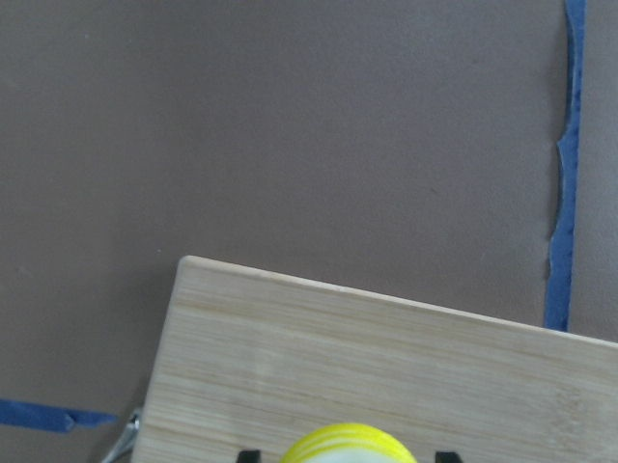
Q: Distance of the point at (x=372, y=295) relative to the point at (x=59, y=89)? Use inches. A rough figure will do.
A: 7 in
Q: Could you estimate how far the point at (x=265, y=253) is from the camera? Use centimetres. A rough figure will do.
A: 20 cm
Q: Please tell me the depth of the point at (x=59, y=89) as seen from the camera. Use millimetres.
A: 209 mm
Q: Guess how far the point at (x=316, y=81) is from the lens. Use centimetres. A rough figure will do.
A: 21 cm
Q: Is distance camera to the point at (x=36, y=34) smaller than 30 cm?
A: yes
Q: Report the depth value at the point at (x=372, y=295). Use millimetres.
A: 188 mm
